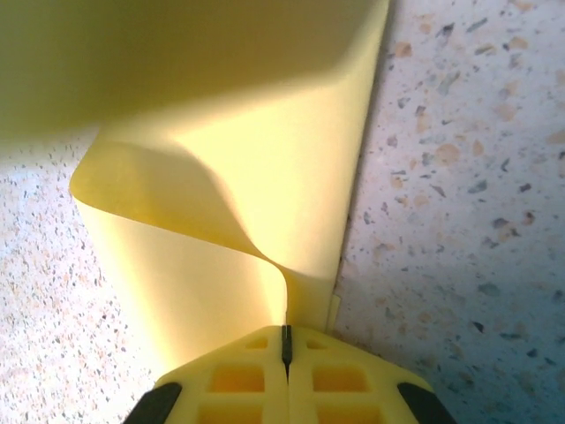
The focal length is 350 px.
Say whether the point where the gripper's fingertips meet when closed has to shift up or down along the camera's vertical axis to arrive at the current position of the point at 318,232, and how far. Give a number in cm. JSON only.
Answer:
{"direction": "up", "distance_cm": 3.0}

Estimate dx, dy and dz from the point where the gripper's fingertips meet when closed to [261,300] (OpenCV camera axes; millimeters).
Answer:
(-8, -10, 7)

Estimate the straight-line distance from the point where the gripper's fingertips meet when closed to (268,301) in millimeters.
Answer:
13

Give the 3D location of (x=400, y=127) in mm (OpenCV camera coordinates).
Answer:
(26, -19, 76)

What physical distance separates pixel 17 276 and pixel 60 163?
8.4 centimetres

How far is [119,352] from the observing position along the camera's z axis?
0.470ft

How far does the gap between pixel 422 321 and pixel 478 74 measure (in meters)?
0.052

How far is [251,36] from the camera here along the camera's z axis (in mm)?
93

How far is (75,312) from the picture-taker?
0.161m

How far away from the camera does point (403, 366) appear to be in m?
0.080

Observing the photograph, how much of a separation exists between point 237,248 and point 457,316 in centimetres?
6.0

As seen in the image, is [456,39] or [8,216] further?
[8,216]

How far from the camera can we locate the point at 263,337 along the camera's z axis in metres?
0.081

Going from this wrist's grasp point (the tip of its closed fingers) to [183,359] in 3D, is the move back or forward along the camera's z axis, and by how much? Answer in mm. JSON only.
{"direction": "forward", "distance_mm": 27}

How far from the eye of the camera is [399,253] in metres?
0.078

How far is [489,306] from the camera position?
0.227ft

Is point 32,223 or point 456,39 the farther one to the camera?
point 32,223

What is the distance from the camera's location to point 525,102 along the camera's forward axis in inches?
2.49

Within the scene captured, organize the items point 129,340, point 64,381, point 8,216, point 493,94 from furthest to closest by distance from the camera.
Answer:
point 8,216 → point 64,381 → point 129,340 → point 493,94

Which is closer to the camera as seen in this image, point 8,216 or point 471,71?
point 471,71

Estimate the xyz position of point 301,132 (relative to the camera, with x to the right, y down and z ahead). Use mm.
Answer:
(4, -21, 87)

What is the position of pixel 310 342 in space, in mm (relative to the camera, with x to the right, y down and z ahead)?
(6, 29, 79)

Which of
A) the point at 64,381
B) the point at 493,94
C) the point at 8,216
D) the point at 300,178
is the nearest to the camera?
the point at 493,94

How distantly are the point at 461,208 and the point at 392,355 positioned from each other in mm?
37

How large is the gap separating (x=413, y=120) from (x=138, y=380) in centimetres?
13.8

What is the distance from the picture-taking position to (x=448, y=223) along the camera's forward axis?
0.072m
